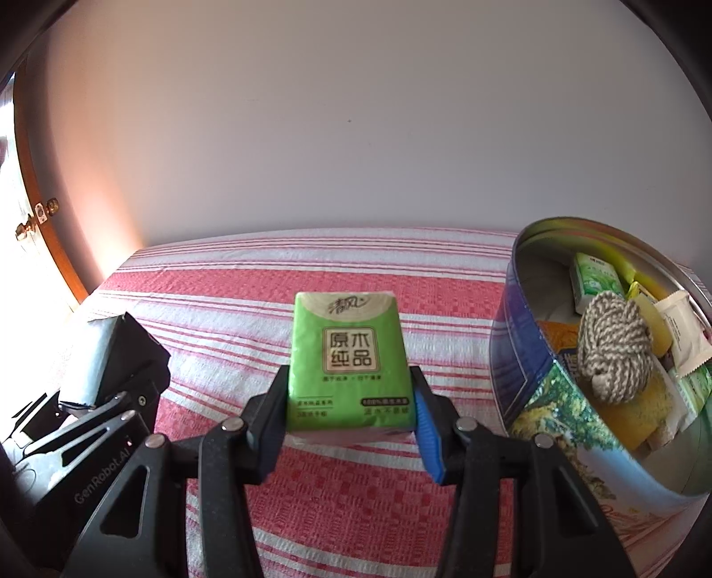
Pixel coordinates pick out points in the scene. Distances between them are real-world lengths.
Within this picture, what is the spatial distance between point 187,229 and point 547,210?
1.844ft

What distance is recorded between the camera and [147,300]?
0.281 metres

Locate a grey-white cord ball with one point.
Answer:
[616,351]

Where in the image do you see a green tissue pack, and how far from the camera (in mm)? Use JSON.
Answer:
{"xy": [349, 351], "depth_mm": 102}

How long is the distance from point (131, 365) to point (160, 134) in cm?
40.4

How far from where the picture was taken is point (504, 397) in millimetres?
125

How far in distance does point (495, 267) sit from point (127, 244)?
28.11 inches

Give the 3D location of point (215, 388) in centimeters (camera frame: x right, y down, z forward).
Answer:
(-9.6, 6.1, 17.4)

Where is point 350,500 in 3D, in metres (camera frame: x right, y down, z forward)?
(0.001, 0.099, 0.111)

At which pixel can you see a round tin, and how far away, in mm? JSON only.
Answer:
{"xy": [525, 338], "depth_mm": 105}

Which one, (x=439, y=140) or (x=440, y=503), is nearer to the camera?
(x=440, y=503)

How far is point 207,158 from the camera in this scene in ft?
1.053

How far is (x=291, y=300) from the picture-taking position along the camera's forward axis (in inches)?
9.52

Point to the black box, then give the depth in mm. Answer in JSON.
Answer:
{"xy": [120, 360], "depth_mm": 104}

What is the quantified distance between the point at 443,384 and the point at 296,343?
102mm

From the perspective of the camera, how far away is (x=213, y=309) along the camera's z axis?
24.7 centimetres

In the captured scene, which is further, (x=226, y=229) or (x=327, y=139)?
(x=226, y=229)

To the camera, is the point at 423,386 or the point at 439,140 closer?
the point at 423,386

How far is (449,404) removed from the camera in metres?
0.083

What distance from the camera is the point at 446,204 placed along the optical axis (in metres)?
0.304

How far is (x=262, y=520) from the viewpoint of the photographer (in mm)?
103
